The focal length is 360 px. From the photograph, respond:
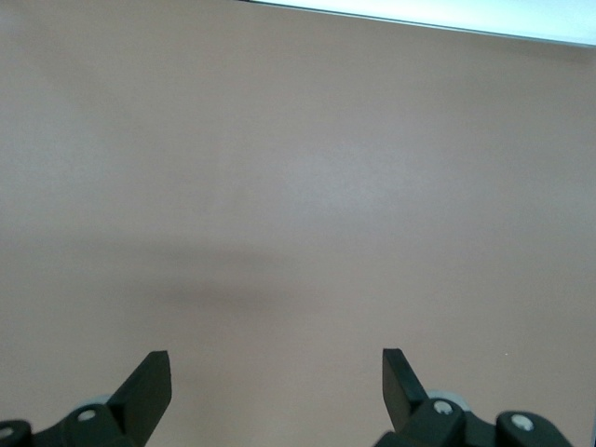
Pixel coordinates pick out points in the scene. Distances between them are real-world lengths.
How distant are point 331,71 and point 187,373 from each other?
2.004 ft

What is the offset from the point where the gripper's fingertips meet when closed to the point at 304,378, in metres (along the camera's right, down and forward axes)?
(0.018, 0.226, 0.504)

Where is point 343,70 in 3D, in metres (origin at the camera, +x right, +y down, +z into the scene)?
(0.076, -0.275, 0.639)

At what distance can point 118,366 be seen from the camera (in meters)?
0.66

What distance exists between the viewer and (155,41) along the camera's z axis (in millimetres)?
633

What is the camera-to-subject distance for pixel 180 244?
2.140 feet

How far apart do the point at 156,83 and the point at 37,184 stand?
0.927 ft

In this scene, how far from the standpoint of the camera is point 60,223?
64.7cm

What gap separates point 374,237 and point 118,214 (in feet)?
1.53

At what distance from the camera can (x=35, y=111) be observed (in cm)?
63.7

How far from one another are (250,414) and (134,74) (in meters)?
0.66

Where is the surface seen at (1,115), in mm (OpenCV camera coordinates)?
(-533, -194, 637)

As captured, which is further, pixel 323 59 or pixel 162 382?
pixel 323 59

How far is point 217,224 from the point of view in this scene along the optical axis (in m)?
0.65

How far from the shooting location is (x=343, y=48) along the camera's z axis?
2.089 ft

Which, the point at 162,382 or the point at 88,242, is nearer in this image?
the point at 162,382

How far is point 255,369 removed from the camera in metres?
0.67

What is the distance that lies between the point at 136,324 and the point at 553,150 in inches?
32.56

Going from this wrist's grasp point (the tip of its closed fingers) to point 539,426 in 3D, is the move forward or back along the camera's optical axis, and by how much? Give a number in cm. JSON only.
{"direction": "back", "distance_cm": 7.2}

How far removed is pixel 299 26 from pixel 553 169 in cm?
52.8

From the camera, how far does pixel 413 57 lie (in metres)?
0.64

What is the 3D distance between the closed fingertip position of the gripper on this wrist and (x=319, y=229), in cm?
49.6

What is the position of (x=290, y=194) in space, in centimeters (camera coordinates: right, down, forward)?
(-1.9, -5.5, 65.0)

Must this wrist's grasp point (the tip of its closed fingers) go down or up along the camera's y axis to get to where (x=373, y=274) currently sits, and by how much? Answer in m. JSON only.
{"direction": "down", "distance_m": 0.030}
